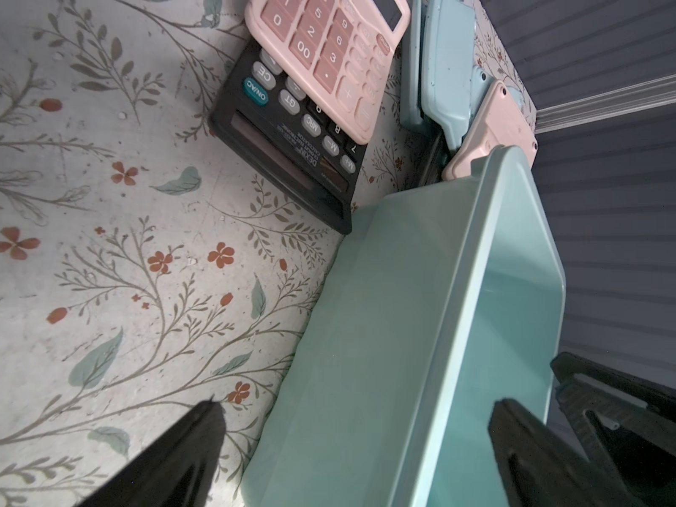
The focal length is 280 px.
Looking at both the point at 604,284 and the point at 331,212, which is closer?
the point at 331,212

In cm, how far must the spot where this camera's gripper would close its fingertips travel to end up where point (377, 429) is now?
5.3

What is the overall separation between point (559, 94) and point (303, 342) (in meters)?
0.790

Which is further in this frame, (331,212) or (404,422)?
(331,212)

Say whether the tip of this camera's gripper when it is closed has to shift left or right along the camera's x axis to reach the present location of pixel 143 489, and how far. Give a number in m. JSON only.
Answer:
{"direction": "left", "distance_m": 0.047}

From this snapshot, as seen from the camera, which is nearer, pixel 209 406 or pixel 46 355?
pixel 209 406

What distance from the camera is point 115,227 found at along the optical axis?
0.164 meters

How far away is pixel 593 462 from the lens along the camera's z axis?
0.495ft

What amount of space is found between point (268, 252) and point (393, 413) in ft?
0.460

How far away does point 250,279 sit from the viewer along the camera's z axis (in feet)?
0.706

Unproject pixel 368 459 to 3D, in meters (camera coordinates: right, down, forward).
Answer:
(0.015, 0.091, 0.134)

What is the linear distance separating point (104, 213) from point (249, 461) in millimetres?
189

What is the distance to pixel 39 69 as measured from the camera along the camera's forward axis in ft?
0.470

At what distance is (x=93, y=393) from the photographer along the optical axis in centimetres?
16.1

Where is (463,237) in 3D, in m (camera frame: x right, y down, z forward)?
(0.067, -0.008, 0.147)

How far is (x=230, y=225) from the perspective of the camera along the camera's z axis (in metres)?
0.204

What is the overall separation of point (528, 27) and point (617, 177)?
1.179 ft

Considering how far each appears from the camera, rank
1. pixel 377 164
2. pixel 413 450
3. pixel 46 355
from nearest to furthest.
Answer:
pixel 413 450, pixel 46 355, pixel 377 164

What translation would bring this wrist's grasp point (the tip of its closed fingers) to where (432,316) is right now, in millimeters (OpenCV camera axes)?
(43, -21, 46)

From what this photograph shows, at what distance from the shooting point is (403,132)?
325 mm

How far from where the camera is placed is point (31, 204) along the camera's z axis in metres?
0.143

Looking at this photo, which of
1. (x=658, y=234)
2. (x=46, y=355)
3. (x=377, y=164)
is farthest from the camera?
(x=658, y=234)

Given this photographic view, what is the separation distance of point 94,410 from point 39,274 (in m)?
0.073

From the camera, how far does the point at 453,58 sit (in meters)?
0.269

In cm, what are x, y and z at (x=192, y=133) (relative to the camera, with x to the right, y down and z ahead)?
(-9.2, -7.2, 18.6)

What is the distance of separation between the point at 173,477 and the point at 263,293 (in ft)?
0.497

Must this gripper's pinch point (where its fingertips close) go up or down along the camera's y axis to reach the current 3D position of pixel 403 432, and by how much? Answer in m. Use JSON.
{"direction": "down", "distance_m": 0.024}
